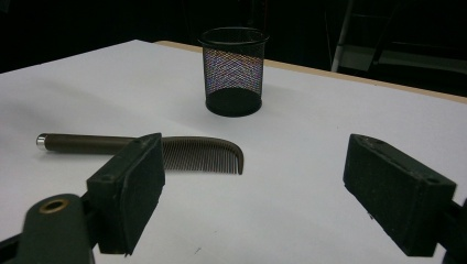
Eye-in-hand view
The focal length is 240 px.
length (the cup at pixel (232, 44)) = 4.9 inches
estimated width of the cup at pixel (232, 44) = 2.9 inches
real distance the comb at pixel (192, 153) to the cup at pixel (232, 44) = 5.0 inches
